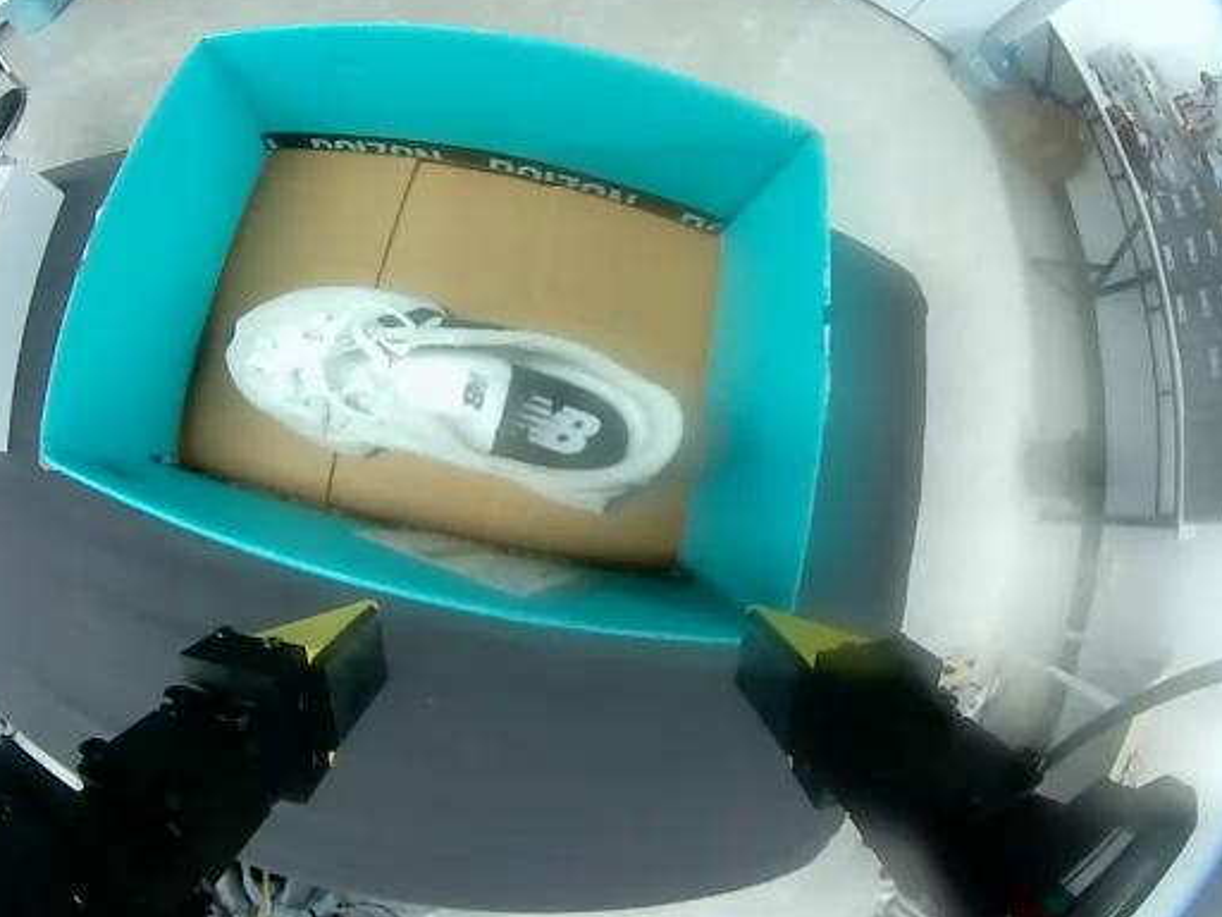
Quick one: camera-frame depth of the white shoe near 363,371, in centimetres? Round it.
The camera is 25 cm from the white shoe near 363,371.

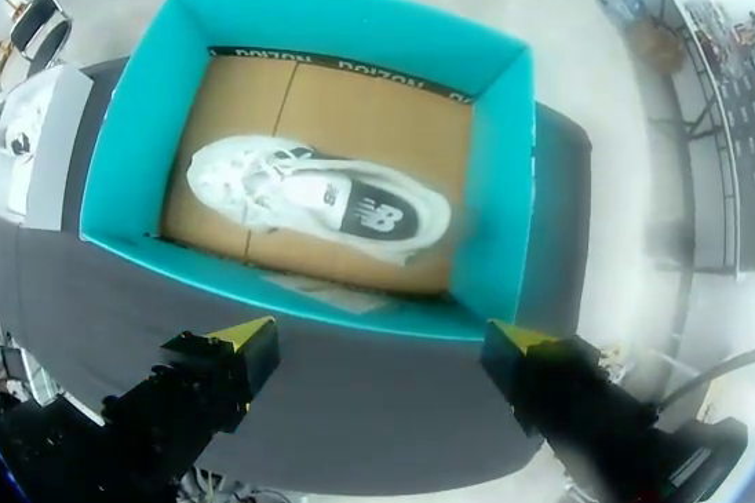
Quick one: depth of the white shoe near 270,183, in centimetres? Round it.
The camera is 26 cm from the white shoe near 270,183.

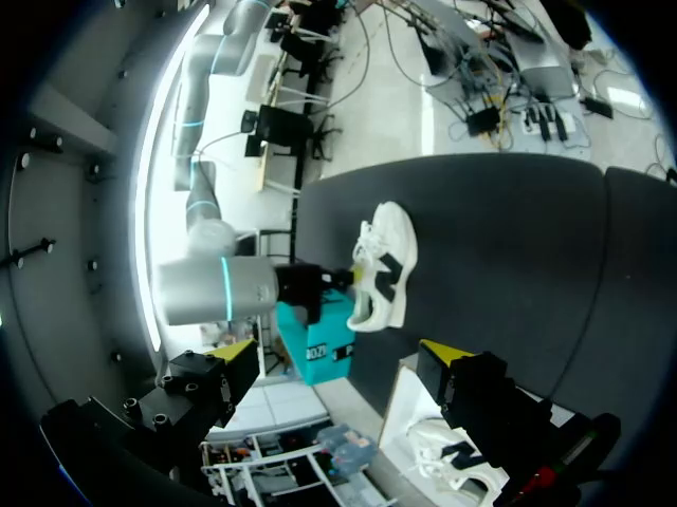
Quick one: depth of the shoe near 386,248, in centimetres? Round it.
The camera is 44 cm from the shoe near 386,248.

